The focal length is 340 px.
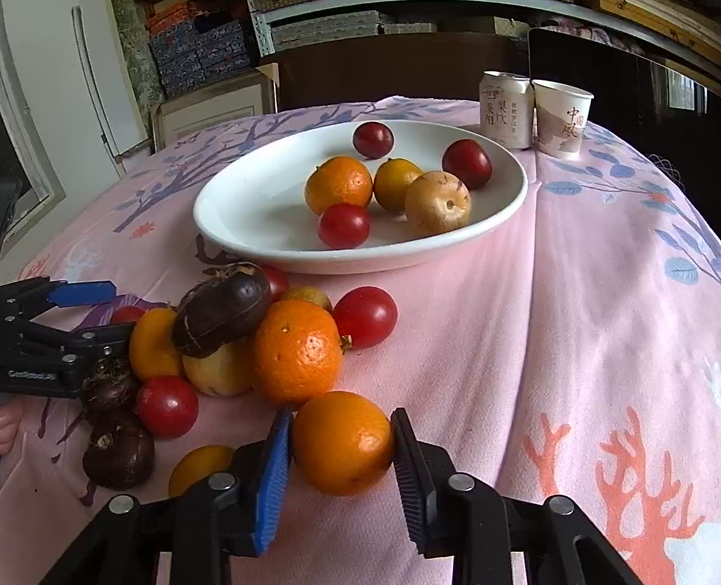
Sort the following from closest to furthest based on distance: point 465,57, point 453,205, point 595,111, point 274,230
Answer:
1. point 453,205
2. point 274,230
3. point 595,111
4. point 465,57

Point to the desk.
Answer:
[590,314]

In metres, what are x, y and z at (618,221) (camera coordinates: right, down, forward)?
(0.209, -0.065, 0.216)

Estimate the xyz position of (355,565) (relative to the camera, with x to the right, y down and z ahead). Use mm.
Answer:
(0, 92, 89)

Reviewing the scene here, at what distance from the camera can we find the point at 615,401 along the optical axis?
11.9 cm

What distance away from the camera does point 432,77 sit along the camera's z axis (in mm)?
960

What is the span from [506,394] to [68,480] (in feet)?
0.766

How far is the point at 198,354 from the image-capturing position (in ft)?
0.385

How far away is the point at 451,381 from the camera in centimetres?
14.3

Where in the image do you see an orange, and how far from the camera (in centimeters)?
(342, 442), 9.5 centimeters

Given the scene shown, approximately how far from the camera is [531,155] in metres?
0.330

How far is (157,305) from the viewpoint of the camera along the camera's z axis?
0.213m

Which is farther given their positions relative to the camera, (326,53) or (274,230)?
(326,53)

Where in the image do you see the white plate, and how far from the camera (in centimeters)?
[230, 198], 27.4 centimeters

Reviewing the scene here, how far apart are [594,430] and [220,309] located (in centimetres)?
15.8

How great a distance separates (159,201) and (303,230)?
0.845ft

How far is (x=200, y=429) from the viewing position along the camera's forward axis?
138 millimetres

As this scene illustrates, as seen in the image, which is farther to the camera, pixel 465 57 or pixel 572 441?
pixel 465 57

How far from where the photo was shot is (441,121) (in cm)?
43.6

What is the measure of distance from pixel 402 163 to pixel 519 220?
0.096 meters
